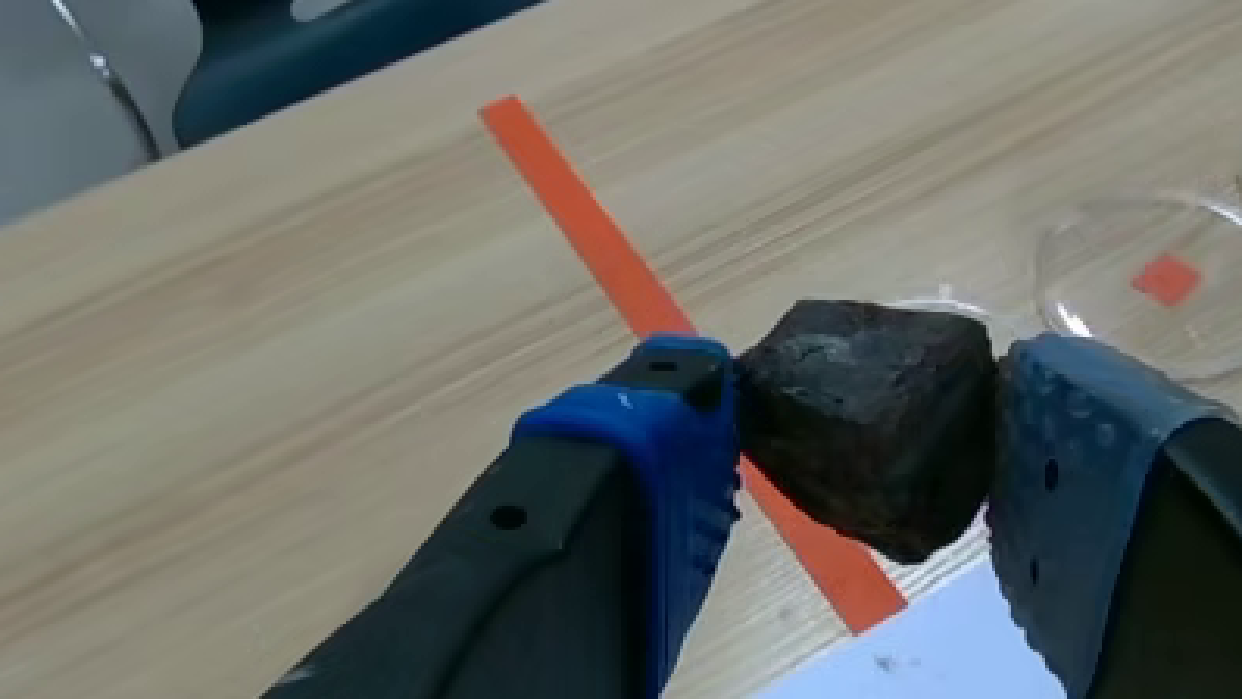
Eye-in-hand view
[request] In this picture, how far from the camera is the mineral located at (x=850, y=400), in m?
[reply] Around 0.131 m.
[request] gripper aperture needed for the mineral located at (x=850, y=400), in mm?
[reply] Around 29 mm.
